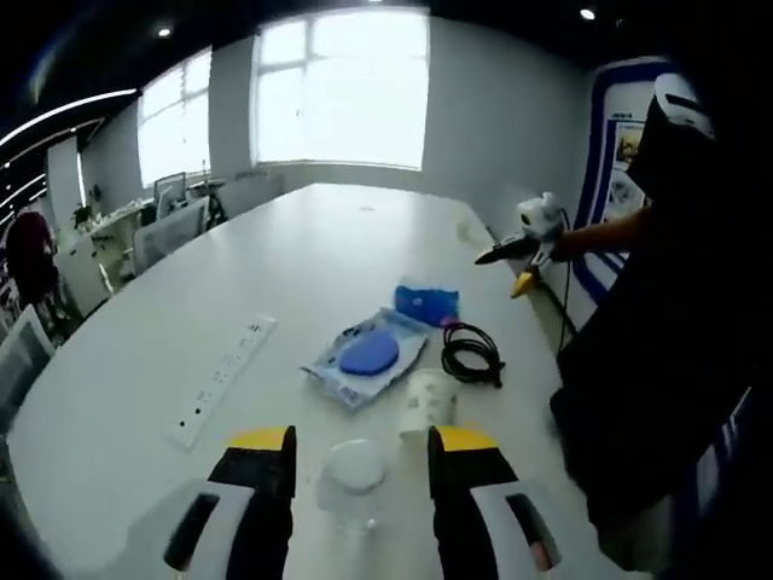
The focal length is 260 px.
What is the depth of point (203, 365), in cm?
38.1
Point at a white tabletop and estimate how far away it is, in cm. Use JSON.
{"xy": [302, 260], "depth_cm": 69.3}
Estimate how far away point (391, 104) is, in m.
1.810
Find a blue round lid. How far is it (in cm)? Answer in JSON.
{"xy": [366, 357], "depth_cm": 39.9}
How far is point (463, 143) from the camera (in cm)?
181.2
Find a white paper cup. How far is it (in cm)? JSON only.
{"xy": [426, 400], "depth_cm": 29.1}
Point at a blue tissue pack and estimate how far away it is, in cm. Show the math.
Pixel: (426, 302)
Opposite edges: (394, 303), (458, 310)
Span in the image = sqrt((458 - 394)^2 + (310 - 303)^2) = 64 px
Physical span ≈ 13.0 cm
Distance = focal length * physical span / span in the image = 260 * 13.0 / 64 = 52.8 cm
